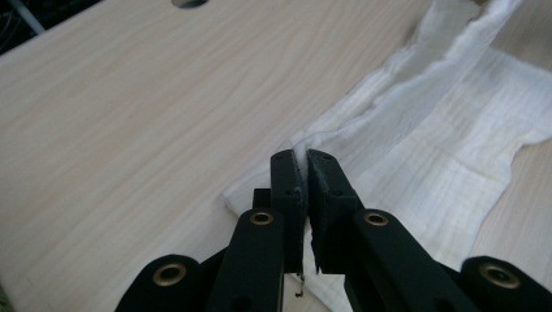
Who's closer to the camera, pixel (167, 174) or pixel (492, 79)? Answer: Pixel (167, 174).
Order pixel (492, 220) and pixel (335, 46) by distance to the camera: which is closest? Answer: Pixel (492, 220).
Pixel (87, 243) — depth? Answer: 196 millimetres.
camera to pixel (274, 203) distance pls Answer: 81 millimetres.
